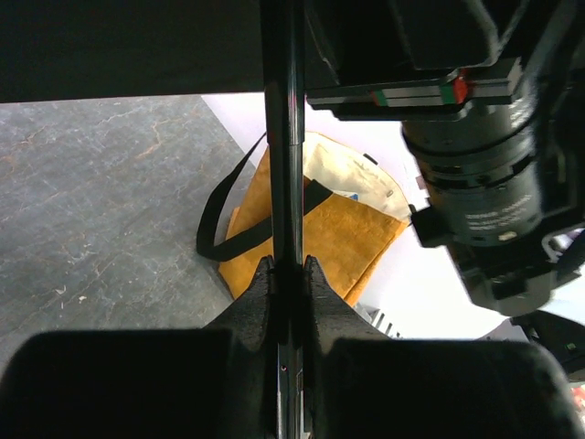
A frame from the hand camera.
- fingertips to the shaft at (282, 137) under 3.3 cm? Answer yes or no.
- No.
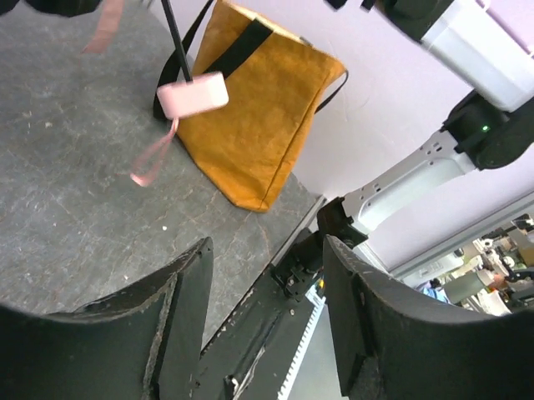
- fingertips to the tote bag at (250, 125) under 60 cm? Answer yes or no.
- Yes.
